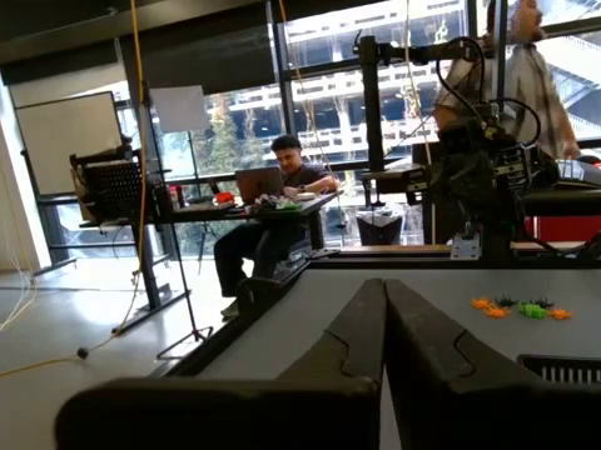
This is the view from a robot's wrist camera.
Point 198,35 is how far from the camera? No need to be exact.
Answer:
3.4 m
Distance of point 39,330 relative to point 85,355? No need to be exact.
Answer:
0.8 m
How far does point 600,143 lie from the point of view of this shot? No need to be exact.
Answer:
2.7 m
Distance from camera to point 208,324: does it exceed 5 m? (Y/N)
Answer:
N
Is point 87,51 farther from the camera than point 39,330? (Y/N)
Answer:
Y
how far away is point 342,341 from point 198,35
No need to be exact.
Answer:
3.7 m
